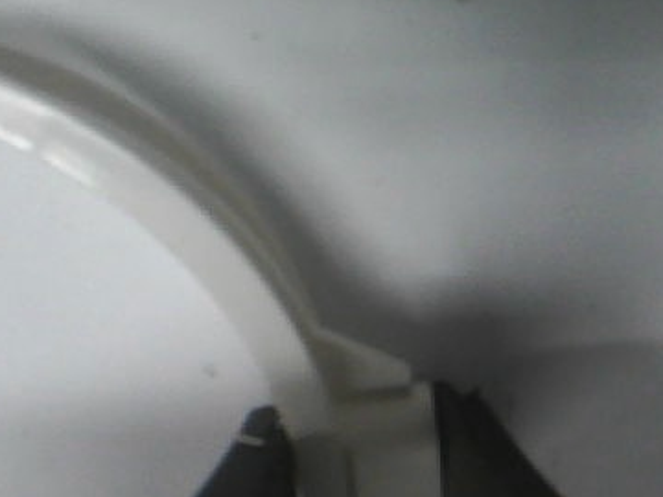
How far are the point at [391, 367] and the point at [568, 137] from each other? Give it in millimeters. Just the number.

37

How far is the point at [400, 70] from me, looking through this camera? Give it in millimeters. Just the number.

114

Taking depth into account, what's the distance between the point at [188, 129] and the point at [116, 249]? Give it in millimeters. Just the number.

18

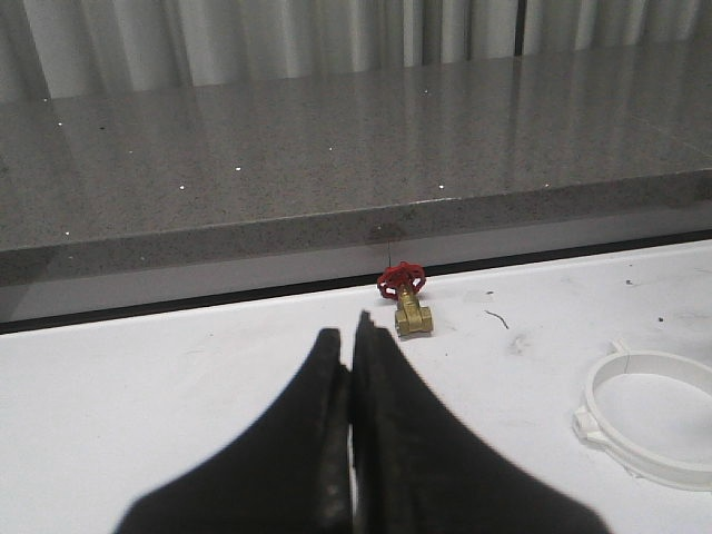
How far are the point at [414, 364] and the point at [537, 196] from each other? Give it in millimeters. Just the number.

231

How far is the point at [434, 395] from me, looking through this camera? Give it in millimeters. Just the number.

91

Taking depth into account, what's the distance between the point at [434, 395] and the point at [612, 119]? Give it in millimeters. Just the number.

772

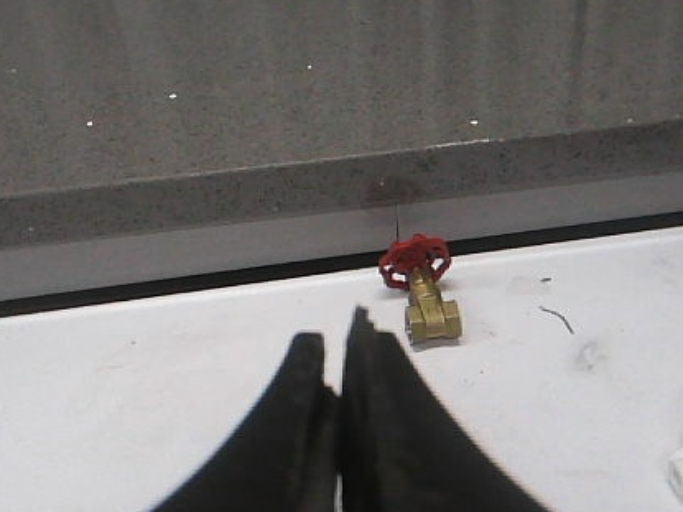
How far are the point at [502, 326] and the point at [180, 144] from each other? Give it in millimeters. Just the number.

269

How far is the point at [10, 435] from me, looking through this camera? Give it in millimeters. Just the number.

492

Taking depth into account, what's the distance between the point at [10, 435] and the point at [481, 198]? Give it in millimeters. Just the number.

353

